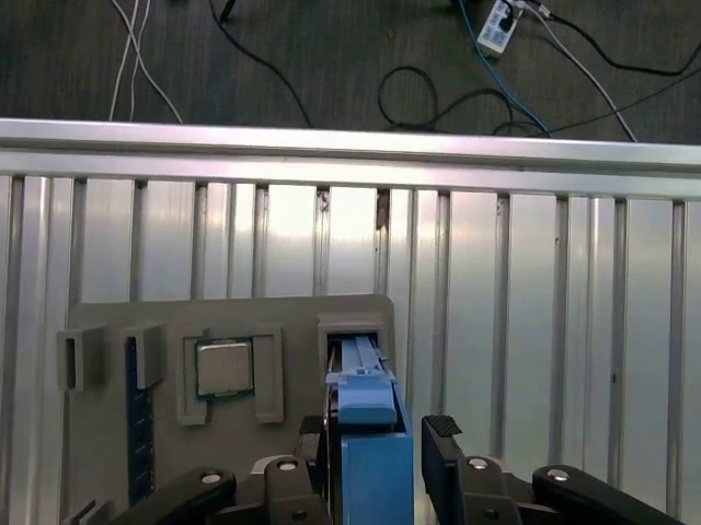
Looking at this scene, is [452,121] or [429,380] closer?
[429,380]

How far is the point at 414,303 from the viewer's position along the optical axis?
28.7cm

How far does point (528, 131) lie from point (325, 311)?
107.7cm

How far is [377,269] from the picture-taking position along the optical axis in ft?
0.952

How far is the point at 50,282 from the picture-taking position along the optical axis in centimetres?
28.3

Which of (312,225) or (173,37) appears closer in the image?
(312,225)

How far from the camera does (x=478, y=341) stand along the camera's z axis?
0.287 meters

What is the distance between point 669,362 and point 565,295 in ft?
0.276

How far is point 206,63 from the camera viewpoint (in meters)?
1.136

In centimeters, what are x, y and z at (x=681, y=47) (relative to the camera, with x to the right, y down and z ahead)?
(90.8, -59.9, 117.1)

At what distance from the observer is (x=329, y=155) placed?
28.8cm

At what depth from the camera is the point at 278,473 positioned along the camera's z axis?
10.5cm

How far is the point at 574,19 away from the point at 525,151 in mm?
1163

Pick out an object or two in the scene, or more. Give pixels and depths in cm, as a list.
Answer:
- grey plastic holder (108, 438): 27.3 cm
- slatted metal counter (525, 275): 28.9 cm
- small square silver chip (223, 366): 26.5 cm

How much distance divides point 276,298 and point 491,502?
0.660 feet

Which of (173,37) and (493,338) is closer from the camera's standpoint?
(493,338)

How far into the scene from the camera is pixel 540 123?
1150 mm

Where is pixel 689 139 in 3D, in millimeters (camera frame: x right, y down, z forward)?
(927, -348, 1166)
